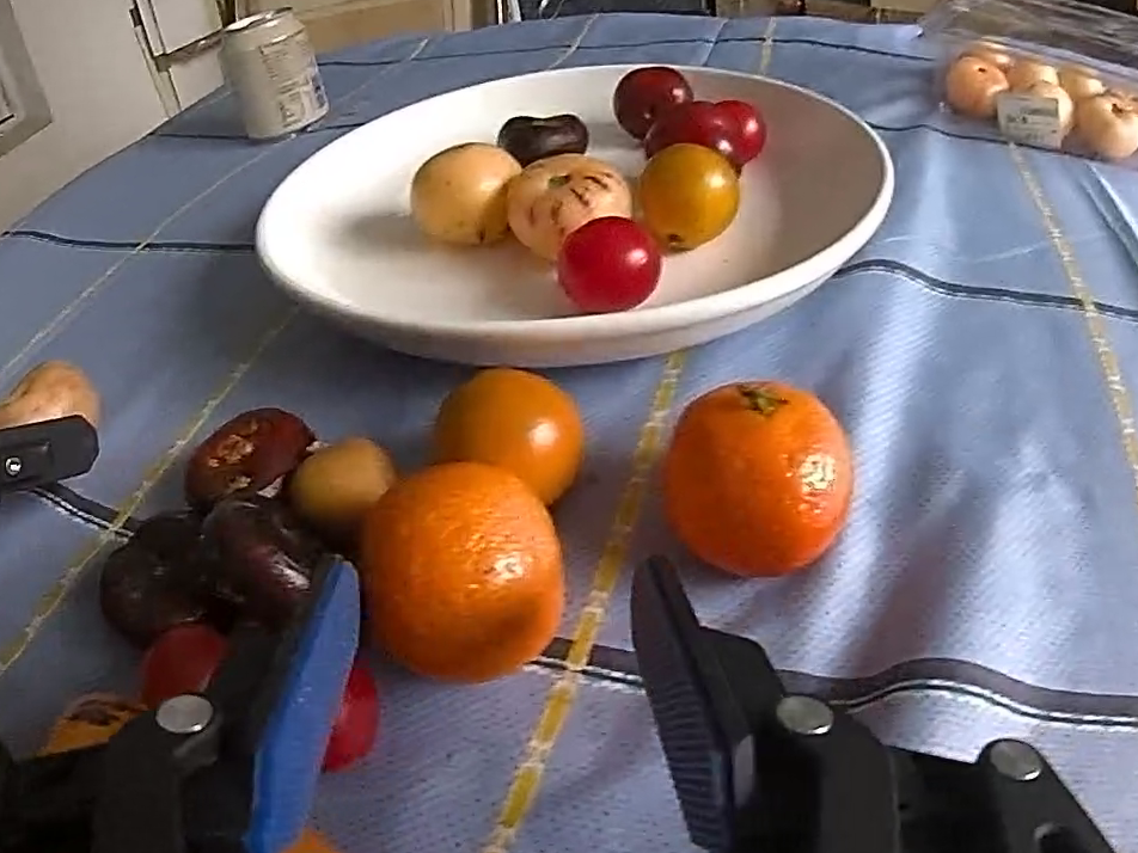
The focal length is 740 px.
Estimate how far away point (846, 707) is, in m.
0.133
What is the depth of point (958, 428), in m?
0.182
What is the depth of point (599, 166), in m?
0.252
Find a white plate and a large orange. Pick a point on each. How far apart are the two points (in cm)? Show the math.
White plate: at (340, 240), depth ≈ 30.4 cm
Large orange: at (506, 418), depth ≈ 17.5 cm
Offset across the image ≈ 9.8 cm
Depth offset = 30.4 - 17.5 = 12.9 cm
Straight-line distance = √(offset across the image² + depth offset²) = √(9.8² + 12.9²) = 16.2 cm
